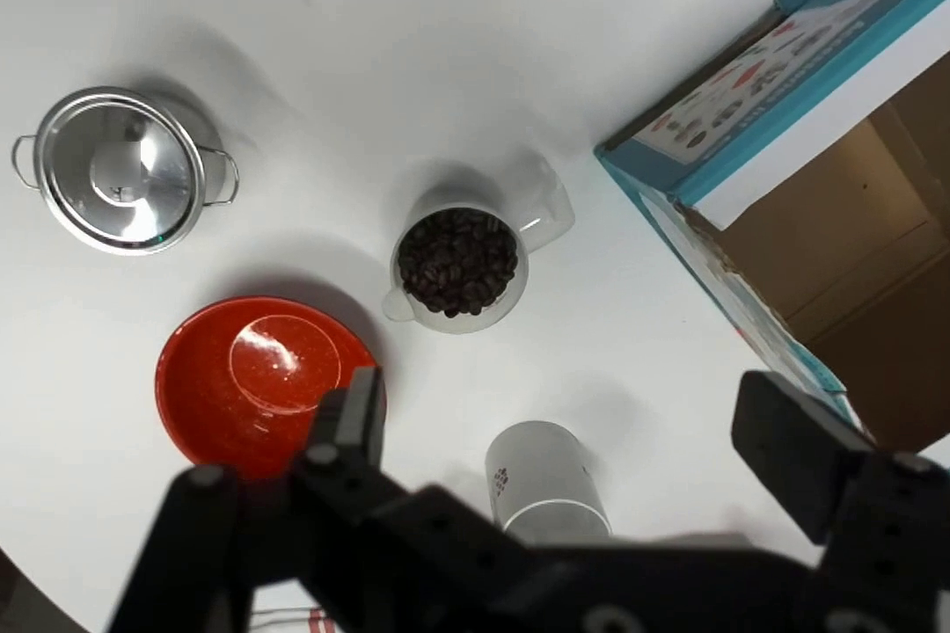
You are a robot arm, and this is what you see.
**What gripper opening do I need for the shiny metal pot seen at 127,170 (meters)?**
0.11 m.

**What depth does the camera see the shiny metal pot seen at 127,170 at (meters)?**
0.38 m.

